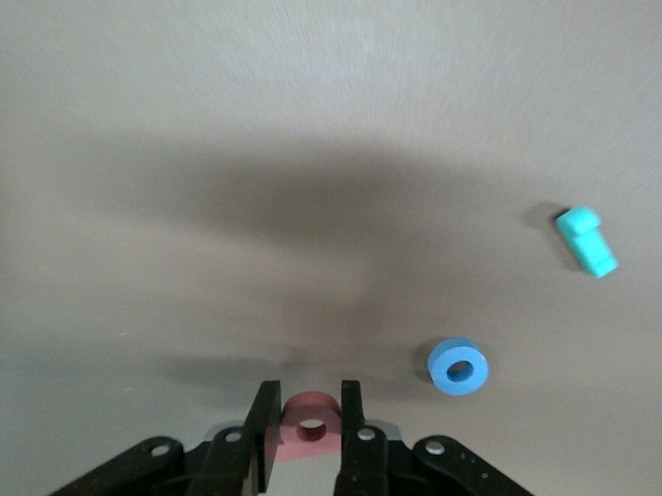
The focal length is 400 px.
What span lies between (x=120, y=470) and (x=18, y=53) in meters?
0.138

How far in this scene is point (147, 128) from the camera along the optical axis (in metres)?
0.143

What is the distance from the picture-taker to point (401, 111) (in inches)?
5.56

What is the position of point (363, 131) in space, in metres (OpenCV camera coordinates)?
(0.011, -0.043, 0.144)

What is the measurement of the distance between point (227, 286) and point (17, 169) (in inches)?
3.47

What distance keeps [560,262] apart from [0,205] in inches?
8.66

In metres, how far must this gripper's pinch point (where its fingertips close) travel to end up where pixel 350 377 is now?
0.023

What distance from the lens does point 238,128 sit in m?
0.143

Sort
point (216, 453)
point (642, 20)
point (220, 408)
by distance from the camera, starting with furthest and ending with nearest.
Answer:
point (220, 408), point (642, 20), point (216, 453)

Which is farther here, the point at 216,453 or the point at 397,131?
the point at 397,131

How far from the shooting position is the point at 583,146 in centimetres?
14.5

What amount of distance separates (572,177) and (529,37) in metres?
0.052

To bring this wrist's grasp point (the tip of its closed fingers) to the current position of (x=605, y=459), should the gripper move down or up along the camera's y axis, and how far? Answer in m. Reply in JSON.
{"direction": "down", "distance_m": 0.039}

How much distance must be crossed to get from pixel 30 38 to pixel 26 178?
48 mm

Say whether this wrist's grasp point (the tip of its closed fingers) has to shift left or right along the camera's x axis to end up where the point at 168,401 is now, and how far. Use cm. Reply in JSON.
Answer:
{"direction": "left", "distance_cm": 6.6}

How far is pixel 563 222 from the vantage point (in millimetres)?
148

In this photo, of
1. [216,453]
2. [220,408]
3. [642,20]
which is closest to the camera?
[216,453]

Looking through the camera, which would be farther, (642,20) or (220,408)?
(220,408)

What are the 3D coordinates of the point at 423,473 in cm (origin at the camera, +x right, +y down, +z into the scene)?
(2.3, 5.8, 10.4)

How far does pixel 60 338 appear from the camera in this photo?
0.171 metres

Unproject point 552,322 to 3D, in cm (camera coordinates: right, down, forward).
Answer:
(9.3, 3.0, 16.9)

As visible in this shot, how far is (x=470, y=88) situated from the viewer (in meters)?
0.139

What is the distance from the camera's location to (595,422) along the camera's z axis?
18.7cm

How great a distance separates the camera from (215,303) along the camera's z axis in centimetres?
16.6

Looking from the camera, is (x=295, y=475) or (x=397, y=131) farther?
(x=295, y=475)

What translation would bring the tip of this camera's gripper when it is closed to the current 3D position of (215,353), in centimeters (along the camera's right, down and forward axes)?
(-4.1, -1.8, 1.0)

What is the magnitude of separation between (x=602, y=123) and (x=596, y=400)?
124 millimetres
